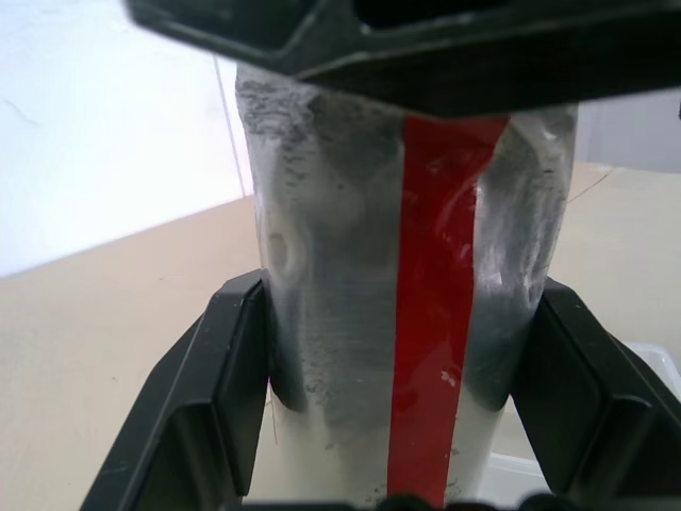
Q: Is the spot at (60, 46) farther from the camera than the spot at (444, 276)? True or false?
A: true
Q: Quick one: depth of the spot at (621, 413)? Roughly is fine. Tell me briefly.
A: Approximately 60mm.
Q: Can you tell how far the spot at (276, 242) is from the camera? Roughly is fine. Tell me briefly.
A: Maybe 67mm.
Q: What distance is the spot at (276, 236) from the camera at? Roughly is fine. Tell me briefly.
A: That's 66mm.
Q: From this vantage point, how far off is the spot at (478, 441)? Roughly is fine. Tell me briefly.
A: 81mm or so.
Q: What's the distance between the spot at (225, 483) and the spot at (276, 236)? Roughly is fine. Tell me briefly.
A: Roughly 42mm in a straight line.
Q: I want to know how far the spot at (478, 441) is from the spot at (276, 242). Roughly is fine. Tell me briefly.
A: Roughly 55mm.
